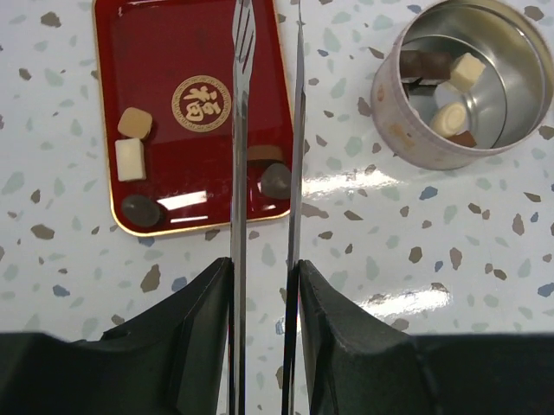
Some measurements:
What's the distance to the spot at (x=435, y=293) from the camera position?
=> Approx. 0.313 m.
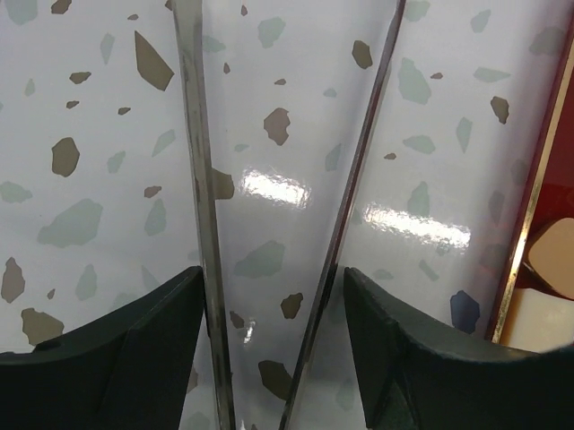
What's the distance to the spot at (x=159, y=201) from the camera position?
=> Approx. 0.162 m.
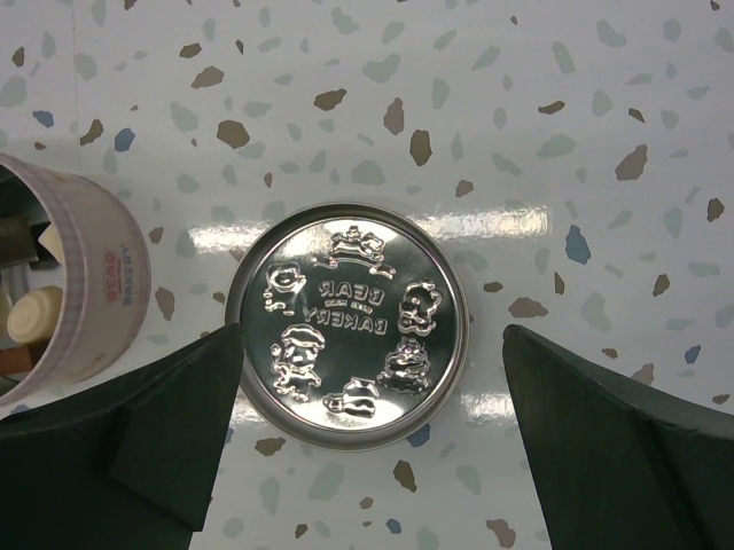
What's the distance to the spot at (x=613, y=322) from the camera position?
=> Approx. 0.247 m.
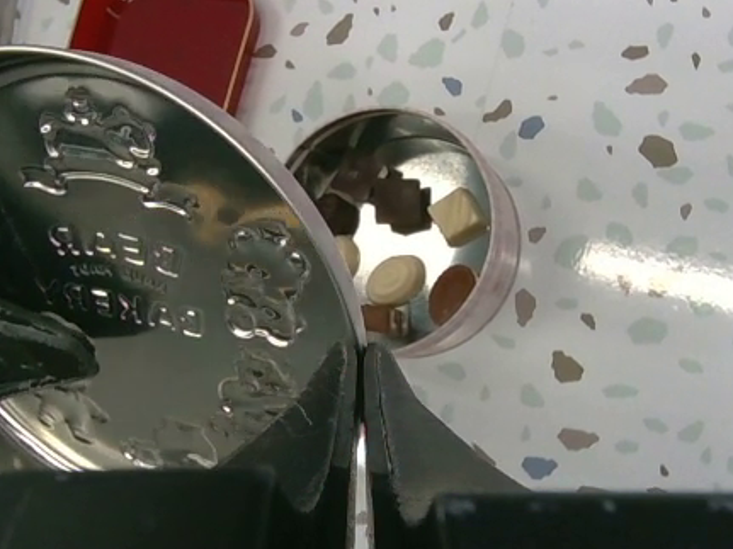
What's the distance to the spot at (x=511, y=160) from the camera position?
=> Approx. 0.391 m.
